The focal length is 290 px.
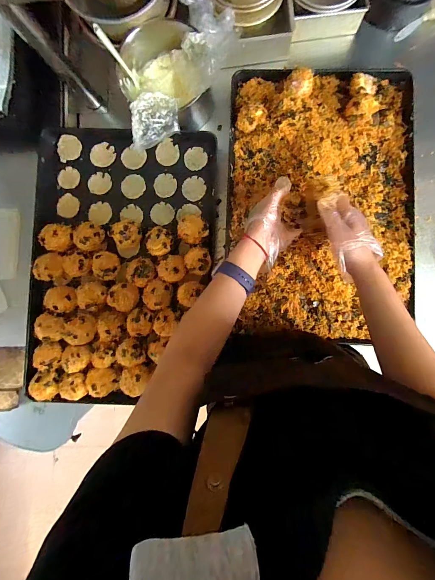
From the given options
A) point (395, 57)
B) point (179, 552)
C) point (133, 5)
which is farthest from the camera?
point (395, 57)

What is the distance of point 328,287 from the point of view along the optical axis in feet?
1.897

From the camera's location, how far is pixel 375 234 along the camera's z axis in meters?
0.571

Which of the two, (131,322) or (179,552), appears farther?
(131,322)

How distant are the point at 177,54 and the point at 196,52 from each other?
63 millimetres

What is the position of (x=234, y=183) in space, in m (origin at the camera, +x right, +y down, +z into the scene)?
(0.038, -0.243, 0.613)

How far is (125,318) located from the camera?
2.083 ft

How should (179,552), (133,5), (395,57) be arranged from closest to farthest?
1. (179,552)
2. (133,5)
3. (395,57)

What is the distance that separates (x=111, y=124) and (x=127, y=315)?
20.07 inches

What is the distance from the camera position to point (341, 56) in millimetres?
611

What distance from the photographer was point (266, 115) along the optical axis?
1.822 feet

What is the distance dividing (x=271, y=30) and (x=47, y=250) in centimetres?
68.5

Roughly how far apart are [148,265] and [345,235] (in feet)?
1.319

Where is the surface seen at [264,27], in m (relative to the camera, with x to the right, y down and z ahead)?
(0.102, -0.578, 0.550)

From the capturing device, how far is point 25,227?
74.5 centimetres

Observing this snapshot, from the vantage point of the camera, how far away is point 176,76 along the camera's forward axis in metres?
0.566

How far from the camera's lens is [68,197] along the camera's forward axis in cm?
65.3

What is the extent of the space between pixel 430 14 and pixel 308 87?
33.6cm

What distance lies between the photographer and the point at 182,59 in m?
0.545

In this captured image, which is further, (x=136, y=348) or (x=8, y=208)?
(x=8, y=208)

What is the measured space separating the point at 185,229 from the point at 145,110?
24.2 cm

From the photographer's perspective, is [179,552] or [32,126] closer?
[179,552]

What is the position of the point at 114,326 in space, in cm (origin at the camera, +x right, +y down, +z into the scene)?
(-21.7, 6.9, 64.0)
